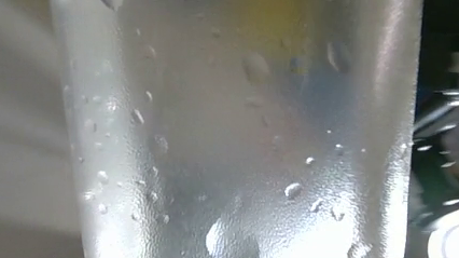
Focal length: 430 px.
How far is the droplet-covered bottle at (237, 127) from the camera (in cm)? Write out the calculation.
Physical span: about 6.0 cm
Endpoints: (68, 127), (412, 127)
Span in pixels = 412 - 68 = 344 px
Depth = focal length * physical span / span in pixels = 430 * 6.0 / 344 = 7.5 cm
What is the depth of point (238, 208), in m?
0.074
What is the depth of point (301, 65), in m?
0.068
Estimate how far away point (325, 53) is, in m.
0.068
